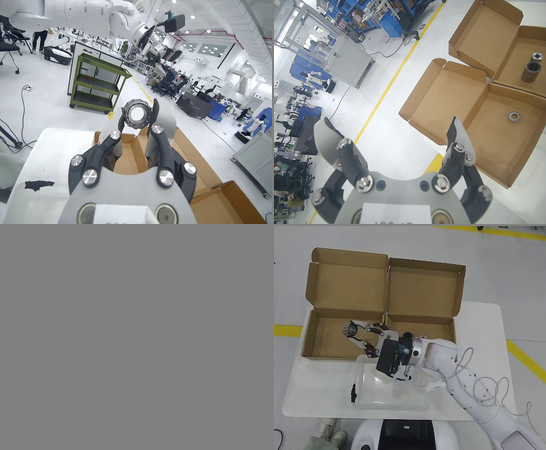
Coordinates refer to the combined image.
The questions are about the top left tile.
Q: between pixel (50, 114) and the roller bearing at (137, 124) which is further from camera
A) the roller bearing at (137, 124)
B) pixel (50, 114)
A: B) pixel (50, 114)
Q: the camera and pixel (154, 85) more than 2 meters apart?
A) No
B) Yes
A: B) Yes
Q: Let me check the distance from pixel (211, 66) to pixel (22, 89).
A) 17.04 meters
B) 7.80 meters
A: B) 7.80 meters
Q: Need depth of pixel (107, 105) from the camera.
A) 0.38 meters
B) 3.45 meters
C) 1.66 meters
D) 0.79 meters
A: C) 1.66 meters
Q: What depth would a depth sensor at the camera report for pixel (211, 66)?
A) 8.18 meters
B) 11.88 meters
C) 5.63 meters
A: C) 5.63 meters
Q: Measure the straight-line distance from pixel (102, 94) to the roller bearing at (137, 124).
A) 1.21 meters
B) 1.78 meters
A: B) 1.78 meters
Q: Tell me how far into the scene pixel (102, 94) sits, measured from the camera.
A) 1.80 meters
B) 1.05 meters
A: A) 1.80 meters
Q: Based on this photo, what's the distance between pixel (107, 105) and pixel (154, 85)?
A) 2.93 meters
B) 4.53 meters
C) 6.99 meters
D) 10.79 meters
A: A) 2.93 meters
